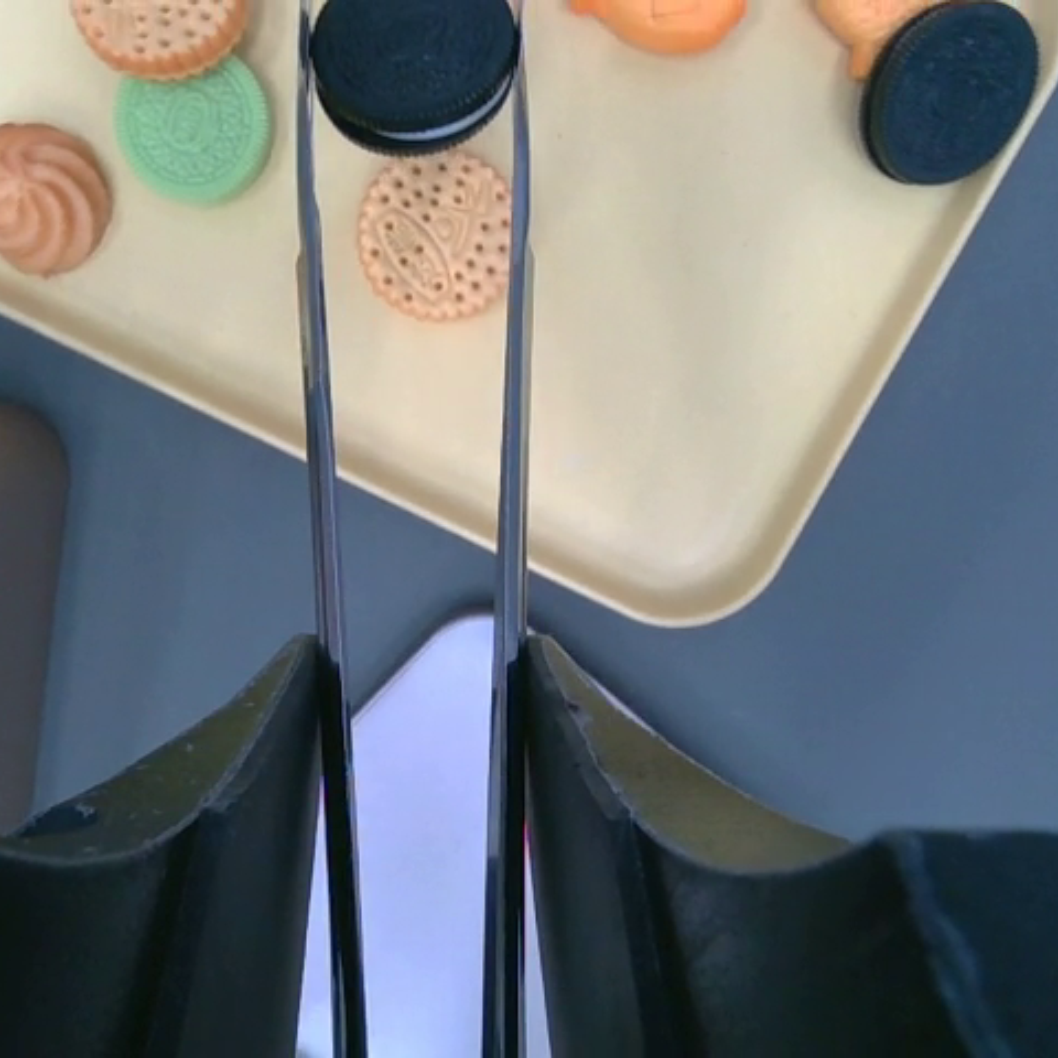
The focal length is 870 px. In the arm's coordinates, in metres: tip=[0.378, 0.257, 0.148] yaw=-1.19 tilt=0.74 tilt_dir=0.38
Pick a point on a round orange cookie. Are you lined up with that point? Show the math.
Round orange cookie: at (435, 214)
Where the gripper would land if it went straight down: (428, 545)
Gap right in the picture ~ 0.000 m
Gap up in the picture ~ 0.098 m
Picture right, in the arm's axes = (cos(yaw), sin(yaw)) = (cos(-1.19), sin(-1.19)) = (0.372, -0.928)
Picture up, in the arm's axes = (-sin(yaw), cos(yaw)) = (0.928, 0.372)
Move = gap right * picture right + gap up * picture up = 0.000 * (0.372, -0.928) + 0.098 * (0.928, 0.372) = (0.091, 0.036) m
Goal = tip + move = (0.378, 0.257) + (0.091, 0.036) = (0.469, 0.293) m
Length of the move = sqrt(0.091**2 + 0.036**2) = 0.098 m
Lined up (within 0.02 m)? 0.098 >= 0.02, so no
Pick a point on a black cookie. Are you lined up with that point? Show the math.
Black cookie: at (948, 89)
Where the gripper would land if it went straight down: (428, 545)
Gap right in the picture ~ 0.140 m
Gap up in the picture ~ 0.131 m
Picture right, in the arm's axes = (cos(yaw), sin(yaw)) = (cos(-1.19), sin(-1.19)) = (0.372, -0.928)
Picture up, in the arm's axes = (-sin(yaw), cos(yaw)) = (0.928, 0.372)
Move = gap right * picture right + gap up * picture up = 0.140 * (0.372, -0.928) + 0.131 * (0.928, 0.372) = (0.174, -0.081) m
Goal = tip + move = (0.378, 0.257) + (0.174, -0.081) = (0.552, 0.176) m
Length of the move = sqrt(0.174**2 + (-0.081)**2) = 0.192 m
Lined up (within 0.02 m)? 0.192 >= 0.02, so no
